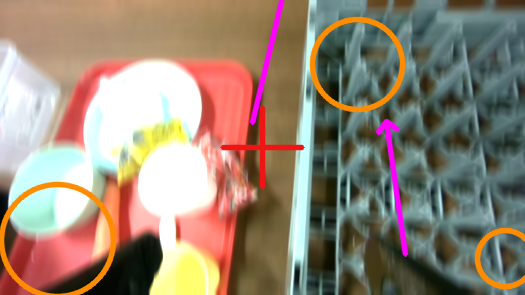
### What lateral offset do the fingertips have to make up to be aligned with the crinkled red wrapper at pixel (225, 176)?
4.3 cm left to line up with the crinkled red wrapper at pixel (225, 176).

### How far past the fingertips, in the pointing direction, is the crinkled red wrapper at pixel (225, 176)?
20.9 cm forward.

